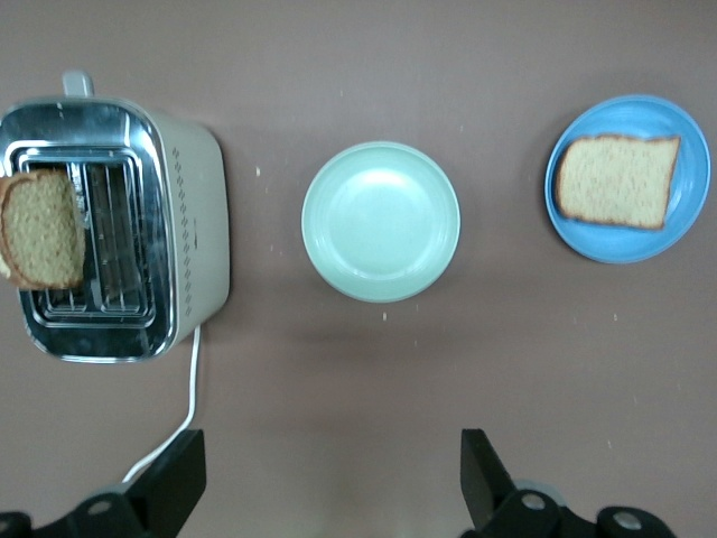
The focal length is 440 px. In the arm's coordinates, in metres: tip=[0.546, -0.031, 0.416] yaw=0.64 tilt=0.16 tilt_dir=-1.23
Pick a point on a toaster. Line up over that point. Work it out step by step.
Toaster: at (146, 170)
Where the gripper would land: (369, 244)
Offset right in the picture ≈ -0.193 m
Offset up in the picture ≈ 0.100 m
Picture right, in the arm's axes = (cos(yaw), sin(yaw)) = (cos(0.64), sin(0.64)) = (0.802, 0.597)
Picture up, in the arm's axes = (-sin(yaw), cos(yaw)) = (-0.597, 0.802)
Move = offset right × picture right + offset up × picture up = -0.193 × (0.802, 0.597) + 0.100 × (-0.597, 0.802) = (-0.214, -0.035) m
New position = tip + move = (0.546, -0.031) + (-0.214, -0.035) = (0.332, -0.066) m
Length of the move = √((-0.214)² + (-0.035)²) = 0.217 m
Lined up before moving (within 0.02 m)? 0.217 ≥ 0.02, so no
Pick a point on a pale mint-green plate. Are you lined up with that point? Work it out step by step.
Pale mint-green plate: at (382, 213)
Where the gripper would land: (369, 244)
Offset right in the picture ≈ 0.018 m
Offset up in the picture ≈ 0.040 m
Picture right, in the arm's axes = (cos(yaw), sin(yaw)) = (cos(0.64), sin(0.64)) = (0.802, 0.597)
Picture up, in the arm's axes = (-sin(yaw), cos(yaw)) = (-0.597, 0.802)
Move = offset right × picture right + offset up × picture up = 0.018 × (0.802, 0.597) + 0.040 × (-0.597, 0.802) = (-0.009, 0.043) m
New position = tip + move = (0.546, -0.031) + (-0.009, 0.043) = (0.537, 0.012) m
Length of the move = √((-0.009)² + 0.043²) = 0.044 m
Lined up (within 0.02 m)? 0.044 ≥ 0.02, so no
